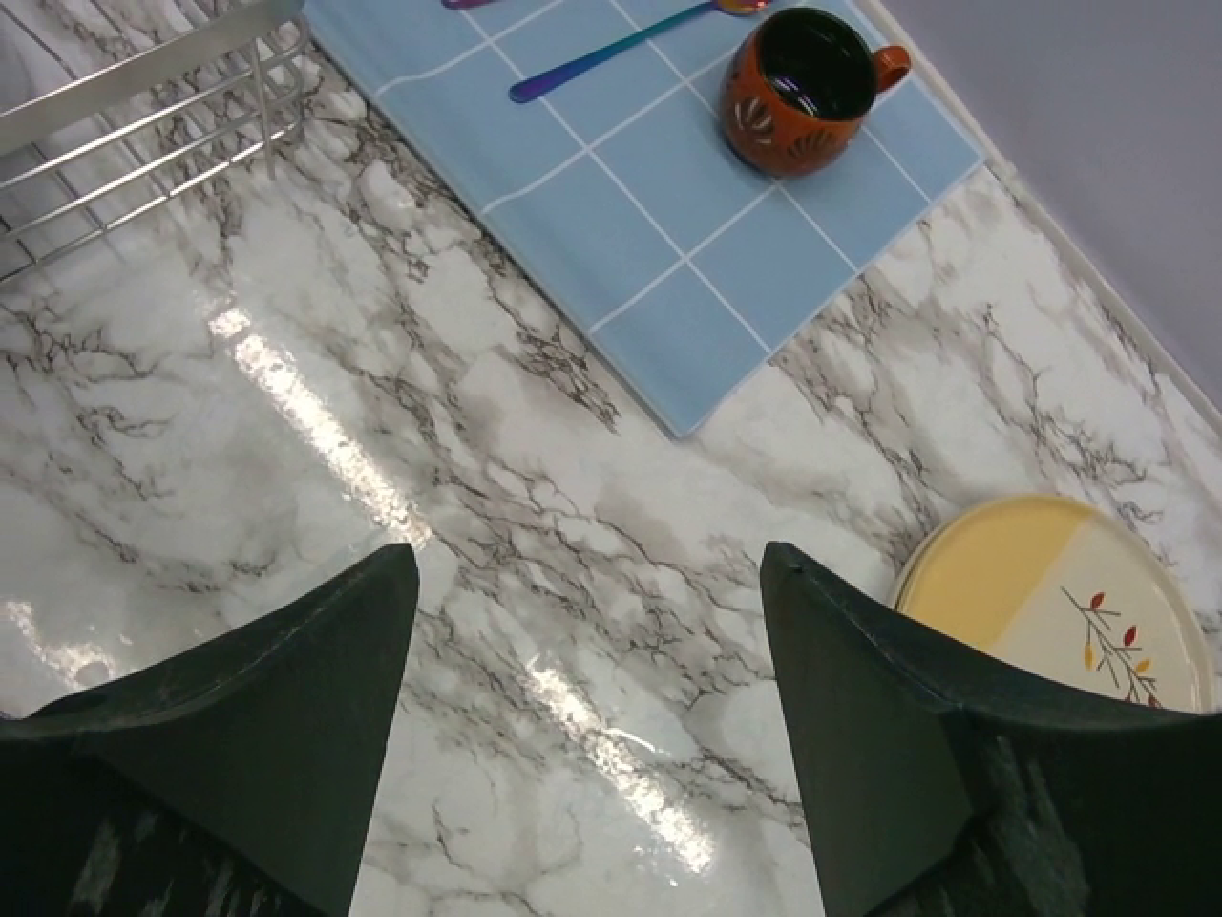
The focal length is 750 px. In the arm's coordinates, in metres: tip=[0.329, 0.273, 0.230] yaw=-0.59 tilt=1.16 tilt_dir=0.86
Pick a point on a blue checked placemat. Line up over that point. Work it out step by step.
Blue checked placemat: at (690, 262)
Where the gripper would land: (484, 626)
Offset right in the image ~ 0.106 m
Offset up in the image ~ 0.198 m
Image right, in the arm's axes = (cos(yaw), sin(yaw)) = (cos(-0.59), sin(-0.59)) = (0.831, -0.556)
Image up, in the arm's axes = (-sin(yaw), cos(yaw)) = (0.556, 0.831)
Move = offset right * image right + offset up * image up = 0.106 * (0.831, -0.556) + 0.198 * (0.556, 0.831) = (0.198, 0.106) m
New position = tip + move = (0.329, 0.273) + (0.198, 0.106) = (0.527, 0.379) m
Length of the move = sqrt(0.198**2 + 0.106**2) = 0.225 m
Already lined up (within 0.02 m)? 0.225 >= 0.02, so no
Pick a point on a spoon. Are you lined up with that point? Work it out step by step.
Spoon: at (554, 77)
Where the gripper would land: (484, 626)
Offset right in the image ~ 0.026 m
Offset up in the image ~ 0.303 m
Image right, in the arm's axes = (cos(yaw), sin(yaw)) = (cos(-0.59), sin(-0.59)) = (0.831, -0.556)
Image up, in the arm's axes = (-sin(yaw), cos(yaw)) = (0.556, 0.831)
Move = offset right * image right + offset up * image up = 0.026 * (0.831, -0.556) + 0.303 * (0.556, 0.831) = (0.190, 0.237) m
New position = tip + move = (0.329, 0.273) + (0.190, 0.237) = (0.519, 0.510) m
Length of the move = sqrt(0.190**2 + 0.237**2) = 0.304 m
Lined up (within 0.02 m)? 0.304 >= 0.02, so no
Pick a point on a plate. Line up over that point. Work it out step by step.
Plate: at (1037, 581)
Where the gripper would land: (484, 626)
Offset right in the image ~ 0.302 m
Offset up in the image ~ 0.024 m
Image right, in the arm's axes = (cos(yaw), sin(yaw)) = (cos(-0.59), sin(-0.59)) = (0.831, -0.556)
Image up, in the arm's axes = (-sin(yaw), cos(yaw)) = (0.556, 0.831)
Move = offset right * image right + offset up * image up = 0.302 * (0.831, -0.556) + 0.024 * (0.556, 0.831) = (0.264, -0.148) m
New position = tip + move = (0.329, 0.273) + (0.264, -0.148) = (0.593, 0.125) m
Length of the move = sqrt(0.264**2 + (-0.148)**2) = 0.303 m
Already lined up (within 0.02 m)? 0.303 >= 0.02, so no
